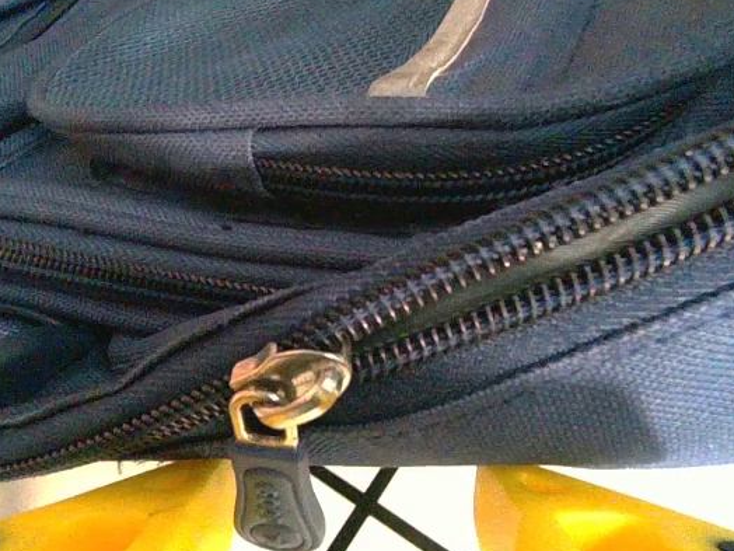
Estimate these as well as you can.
[request] What is the distance between the camera and point <555, 419>? Round it.
[reply] ~7 centimeters
[request] Find out if point <308, 530> is farther than 10 centimeters from the camera
[reply] Nope
[request] What's the range from the camera to point <140, 205>? Round it.
[reply] ~9 centimeters
[request] Tell me which of point <18, 39> and point <537, 446> sits nearer to the lens.
[reply] Point <537, 446>
[request] I'd like the distance from the camera to point <80, 435>. Round it.
[reply] ~8 centimeters
